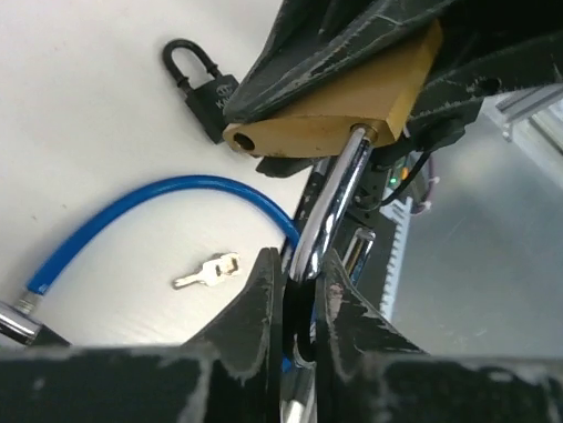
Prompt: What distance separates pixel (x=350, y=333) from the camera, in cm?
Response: 8.3cm

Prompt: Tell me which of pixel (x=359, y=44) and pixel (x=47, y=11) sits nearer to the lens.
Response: pixel (x=359, y=44)

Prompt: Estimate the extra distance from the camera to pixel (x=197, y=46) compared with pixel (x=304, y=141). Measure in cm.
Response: 28.7cm

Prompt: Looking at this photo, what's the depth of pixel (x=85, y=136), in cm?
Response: 35.9cm

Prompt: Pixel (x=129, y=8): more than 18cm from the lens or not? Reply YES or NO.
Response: YES

